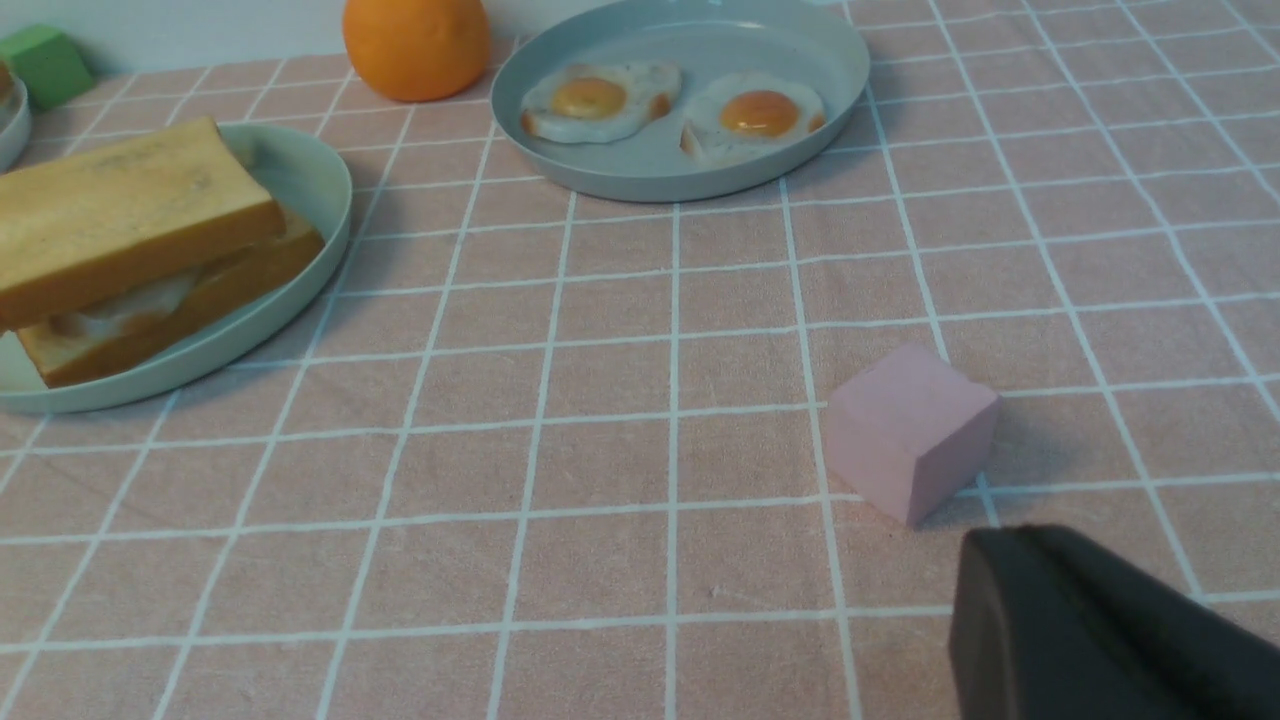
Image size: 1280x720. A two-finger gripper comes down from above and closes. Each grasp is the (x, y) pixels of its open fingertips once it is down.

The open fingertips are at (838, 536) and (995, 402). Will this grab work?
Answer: Yes

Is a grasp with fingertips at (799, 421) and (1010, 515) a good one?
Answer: Yes

